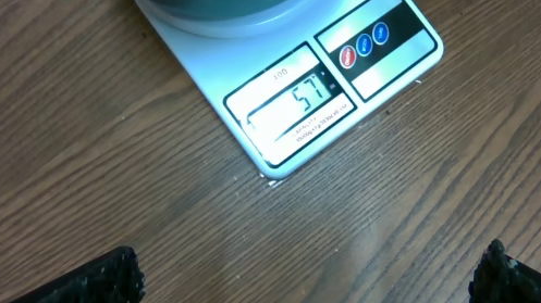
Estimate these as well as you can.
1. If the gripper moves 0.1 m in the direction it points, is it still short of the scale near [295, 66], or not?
yep
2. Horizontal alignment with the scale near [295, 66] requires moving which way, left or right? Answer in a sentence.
The scale near [295, 66] lies to the gripper's left.
